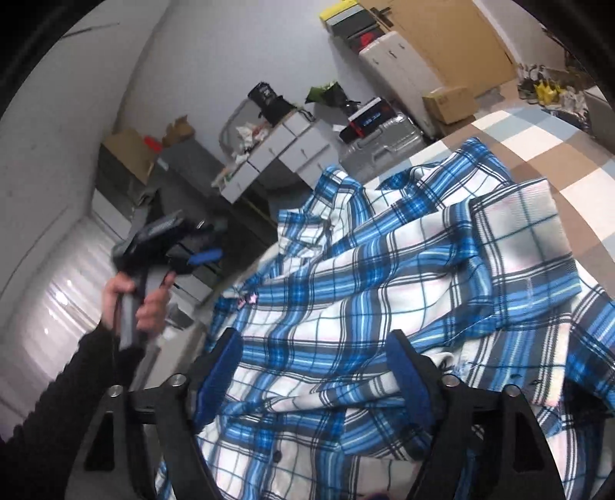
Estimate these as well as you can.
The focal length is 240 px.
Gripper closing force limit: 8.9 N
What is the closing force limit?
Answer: 8.9 N
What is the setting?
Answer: It is a cluttered room with a brown, white and blue checked surface that looks like a bed.
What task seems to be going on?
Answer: Handling or folding a garment
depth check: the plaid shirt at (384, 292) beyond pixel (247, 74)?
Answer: no
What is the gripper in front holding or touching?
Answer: Its open fingers are at a blue and white plaid cloth garment, but no firm grip is clear.
